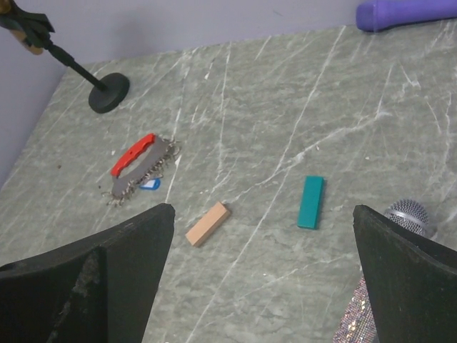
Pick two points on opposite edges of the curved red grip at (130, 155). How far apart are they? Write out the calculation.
Actual size ≈ 11.7 cm
Opposite edges: (111, 174), (153, 133)
Size in pixels = √((153 - 111)² + (174 - 133)²) = 59 px
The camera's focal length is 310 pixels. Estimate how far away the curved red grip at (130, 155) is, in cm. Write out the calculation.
Distance = focal length · actual size / size in pixels = 310 · 11.7 / 59 = 61.5 cm
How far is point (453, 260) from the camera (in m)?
0.078
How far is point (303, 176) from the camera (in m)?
0.471
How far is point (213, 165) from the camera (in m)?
0.540
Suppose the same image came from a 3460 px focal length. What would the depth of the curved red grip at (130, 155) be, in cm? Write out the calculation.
Distance = focal length · actual size / size in pixels = 3460 · 11.7 / 59 = 686.1 cm
